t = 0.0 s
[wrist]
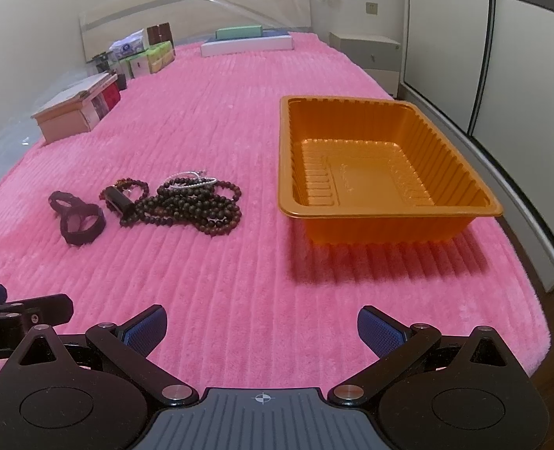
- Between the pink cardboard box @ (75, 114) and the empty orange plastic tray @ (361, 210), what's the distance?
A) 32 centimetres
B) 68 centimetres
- B)
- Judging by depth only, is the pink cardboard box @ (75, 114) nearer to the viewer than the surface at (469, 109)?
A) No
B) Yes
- B)
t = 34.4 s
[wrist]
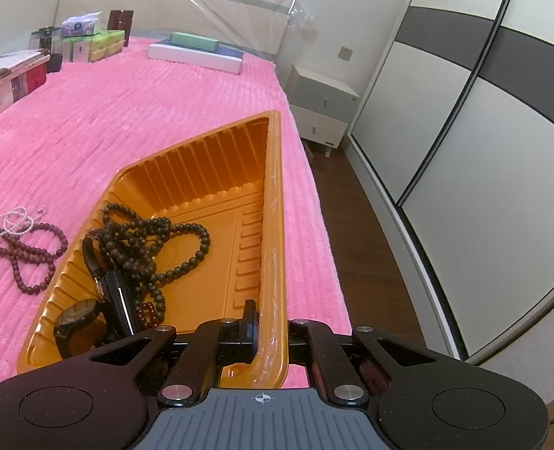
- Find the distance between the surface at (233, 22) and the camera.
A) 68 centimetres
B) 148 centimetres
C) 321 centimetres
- B)
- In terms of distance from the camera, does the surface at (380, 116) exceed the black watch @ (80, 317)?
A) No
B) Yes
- B)
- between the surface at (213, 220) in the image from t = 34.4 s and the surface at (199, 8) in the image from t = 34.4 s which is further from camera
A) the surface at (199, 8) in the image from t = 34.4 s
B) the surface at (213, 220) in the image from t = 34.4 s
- A)
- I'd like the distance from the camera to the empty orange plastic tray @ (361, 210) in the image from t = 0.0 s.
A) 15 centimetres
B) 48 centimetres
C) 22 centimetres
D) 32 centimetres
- C)
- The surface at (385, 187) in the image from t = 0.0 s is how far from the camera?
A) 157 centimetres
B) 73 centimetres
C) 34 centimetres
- C)
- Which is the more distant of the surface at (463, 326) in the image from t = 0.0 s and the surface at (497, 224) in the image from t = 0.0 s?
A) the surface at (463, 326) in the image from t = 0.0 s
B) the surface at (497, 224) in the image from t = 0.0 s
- B)
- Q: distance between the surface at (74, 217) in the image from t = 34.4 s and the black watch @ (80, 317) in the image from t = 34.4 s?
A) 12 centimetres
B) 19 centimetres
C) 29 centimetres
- B)
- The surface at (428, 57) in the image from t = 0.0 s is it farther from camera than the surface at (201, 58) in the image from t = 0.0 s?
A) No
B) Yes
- B)
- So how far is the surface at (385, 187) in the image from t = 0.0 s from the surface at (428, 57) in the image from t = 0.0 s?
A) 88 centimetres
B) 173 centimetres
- B)
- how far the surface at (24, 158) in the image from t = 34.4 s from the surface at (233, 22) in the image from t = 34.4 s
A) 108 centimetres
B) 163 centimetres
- B)
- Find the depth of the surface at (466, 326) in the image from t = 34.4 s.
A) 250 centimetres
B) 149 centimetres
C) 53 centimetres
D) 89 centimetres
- D)
